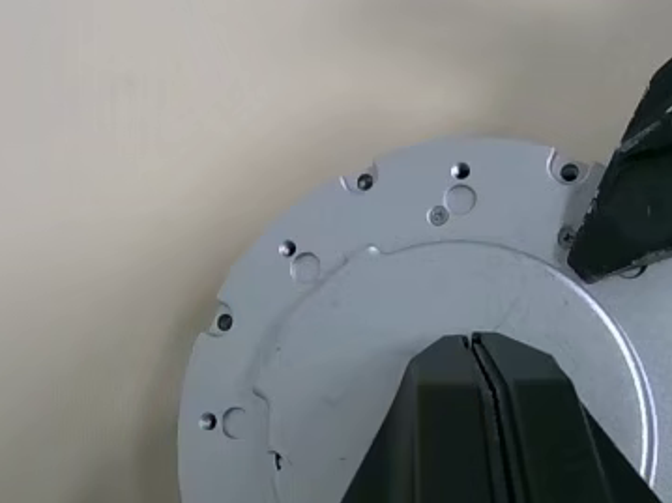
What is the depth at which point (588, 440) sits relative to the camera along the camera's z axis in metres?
0.06

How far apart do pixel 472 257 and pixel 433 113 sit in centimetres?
9.1

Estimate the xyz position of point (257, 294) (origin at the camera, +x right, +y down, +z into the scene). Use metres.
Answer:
(-0.012, 0.007, 0.119)

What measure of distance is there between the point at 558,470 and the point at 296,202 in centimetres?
7.1

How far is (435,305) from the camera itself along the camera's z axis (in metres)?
0.11

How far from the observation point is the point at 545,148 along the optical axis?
4.54 inches

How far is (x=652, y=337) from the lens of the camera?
0.10 meters

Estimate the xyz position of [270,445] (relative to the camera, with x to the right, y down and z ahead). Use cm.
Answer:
(-1.0, 2.9, 10.8)

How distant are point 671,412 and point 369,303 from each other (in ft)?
0.15

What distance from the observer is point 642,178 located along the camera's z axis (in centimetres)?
9.9

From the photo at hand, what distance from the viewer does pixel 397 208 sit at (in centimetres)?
11.8

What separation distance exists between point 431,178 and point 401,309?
0.074 ft

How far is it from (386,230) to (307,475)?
1.56 inches

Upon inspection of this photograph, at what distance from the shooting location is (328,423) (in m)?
0.11

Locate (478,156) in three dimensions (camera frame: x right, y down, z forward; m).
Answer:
(0.023, -0.015, 0.118)

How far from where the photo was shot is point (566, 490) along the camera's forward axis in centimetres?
5.9

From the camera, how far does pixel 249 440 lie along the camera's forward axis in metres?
0.11

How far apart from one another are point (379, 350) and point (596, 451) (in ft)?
0.16
